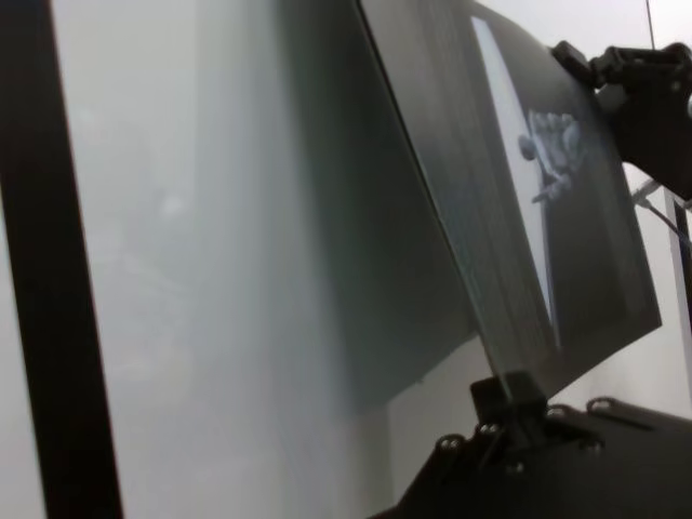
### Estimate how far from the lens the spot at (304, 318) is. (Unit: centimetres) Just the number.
31.9

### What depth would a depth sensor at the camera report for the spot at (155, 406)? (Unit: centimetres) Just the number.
25.1

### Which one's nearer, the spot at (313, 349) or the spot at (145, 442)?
spot at (145, 442)

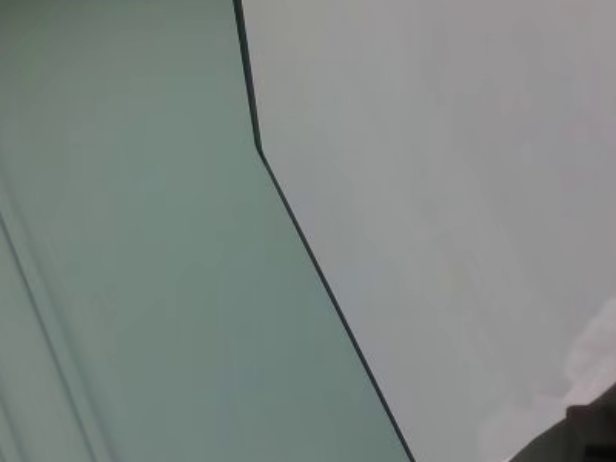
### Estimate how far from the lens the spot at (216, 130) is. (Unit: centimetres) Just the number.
166.3

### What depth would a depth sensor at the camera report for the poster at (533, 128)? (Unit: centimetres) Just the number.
30.3

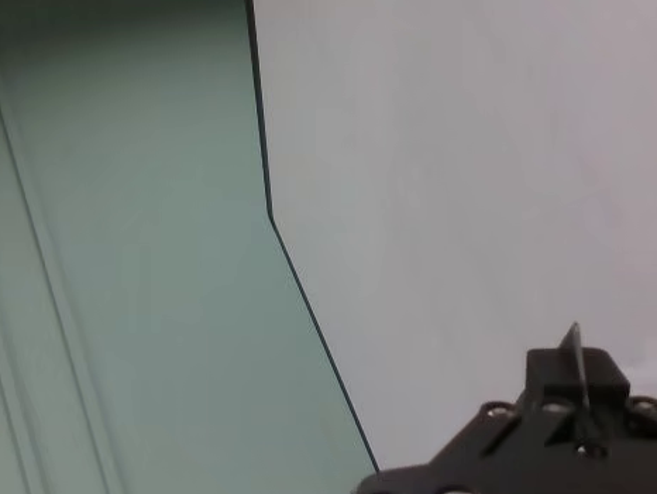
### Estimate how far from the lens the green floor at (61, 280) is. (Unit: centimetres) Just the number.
162.1

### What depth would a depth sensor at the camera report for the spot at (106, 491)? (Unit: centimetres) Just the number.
147.1

